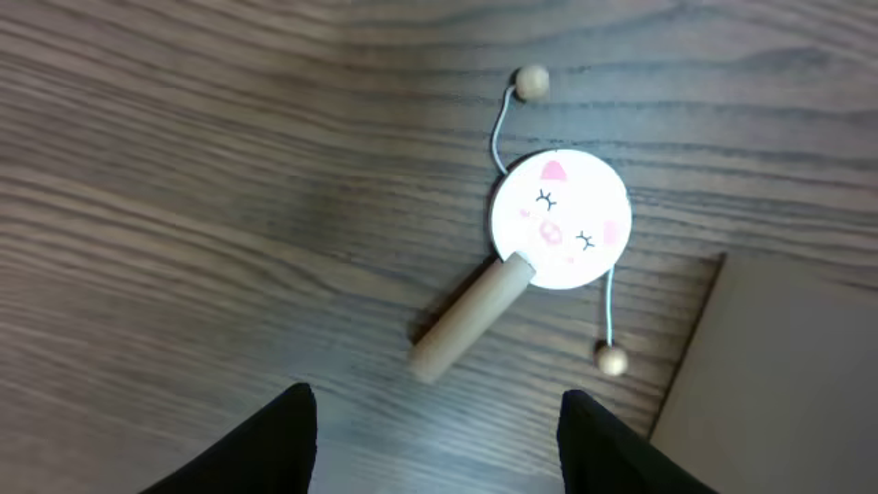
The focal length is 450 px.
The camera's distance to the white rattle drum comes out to sixteen centimetres.
